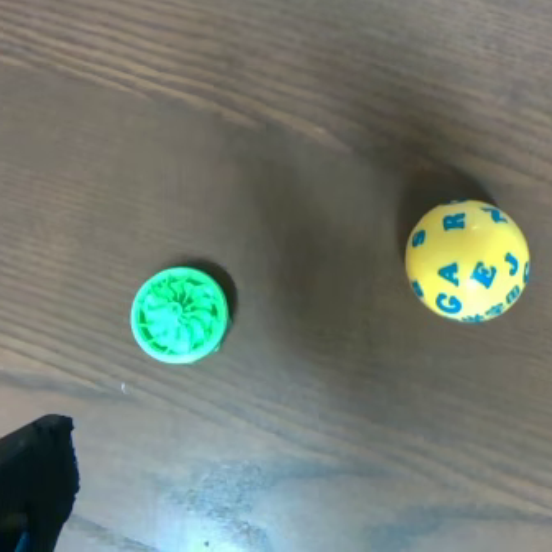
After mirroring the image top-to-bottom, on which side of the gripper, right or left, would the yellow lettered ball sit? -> right
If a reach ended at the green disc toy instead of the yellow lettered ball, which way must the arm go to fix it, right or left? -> right
